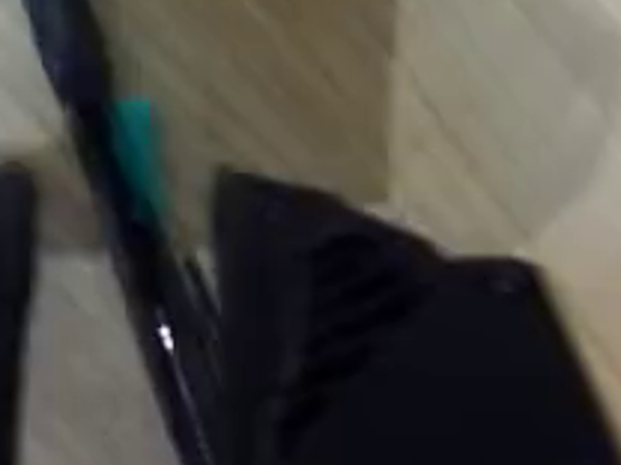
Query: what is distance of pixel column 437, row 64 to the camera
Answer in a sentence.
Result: From the viewpoint of this photo, pixel column 437, row 64 is 8.1 inches away.
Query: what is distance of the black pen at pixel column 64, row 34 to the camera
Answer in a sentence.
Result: From the viewpoint of this photo, the black pen at pixel column 64, row 34 is 7.2 inches away.
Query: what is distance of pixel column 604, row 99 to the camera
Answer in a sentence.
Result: From the viewpoint of this photo, pixel column 604, row 99 is 8.4 inches away.
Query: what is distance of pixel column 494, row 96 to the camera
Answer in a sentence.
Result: From the viewpoint of this photo, pixel column 494, row 96 is 8.3 inches away.
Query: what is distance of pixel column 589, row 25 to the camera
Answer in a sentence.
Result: From the viewpoint of this photo, pixel column 589, row 25 is 8.2 inches away.
